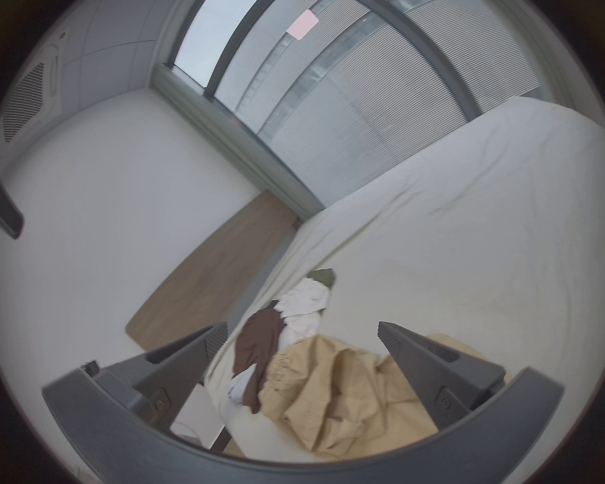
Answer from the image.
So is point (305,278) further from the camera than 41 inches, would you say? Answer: Nope
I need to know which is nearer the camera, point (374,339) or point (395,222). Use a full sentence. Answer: Looking at point (374,339) and point (395,222), the camera sits closer to point (374,339).
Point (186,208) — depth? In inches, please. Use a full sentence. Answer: The depth at point (186,208) is 39.4 inches.
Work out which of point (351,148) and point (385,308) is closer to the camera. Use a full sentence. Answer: Of point (351,148) and point (385,308), the one in front from the camera's view is point (385,308).
